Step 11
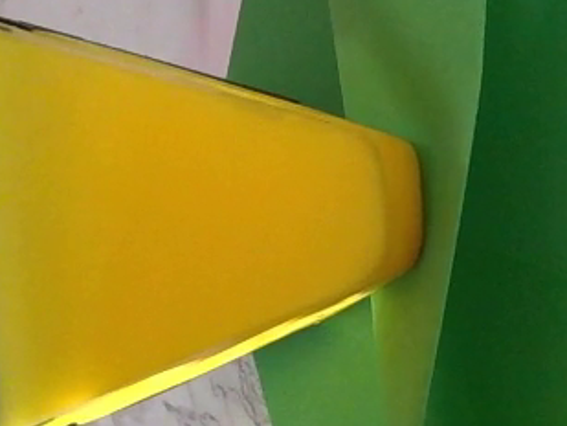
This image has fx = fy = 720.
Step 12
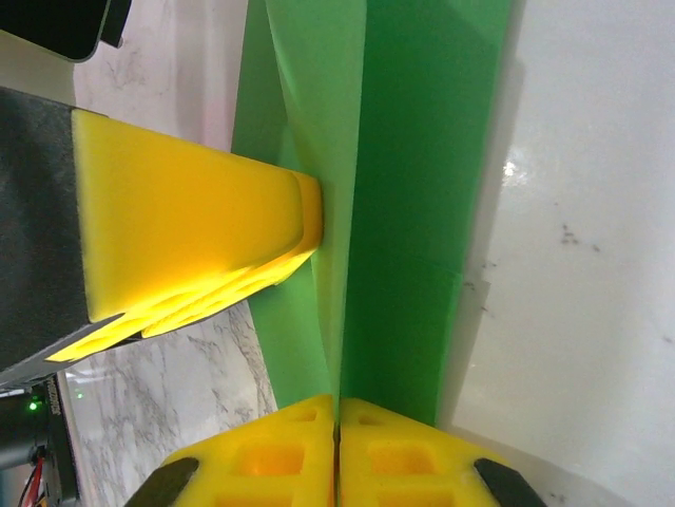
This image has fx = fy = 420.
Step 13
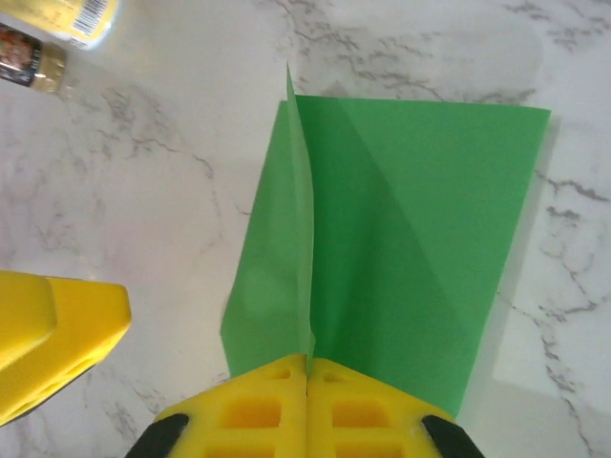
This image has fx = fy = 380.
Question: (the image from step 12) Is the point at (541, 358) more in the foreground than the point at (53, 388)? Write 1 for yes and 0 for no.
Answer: 1

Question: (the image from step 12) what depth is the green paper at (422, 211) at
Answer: about 85mm

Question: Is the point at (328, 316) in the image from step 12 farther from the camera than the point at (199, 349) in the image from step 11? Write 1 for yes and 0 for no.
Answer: 1

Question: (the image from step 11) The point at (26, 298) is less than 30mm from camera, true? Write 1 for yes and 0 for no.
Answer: 0

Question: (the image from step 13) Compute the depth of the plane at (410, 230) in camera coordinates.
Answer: about 114mm

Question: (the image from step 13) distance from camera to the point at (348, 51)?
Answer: about 135mm

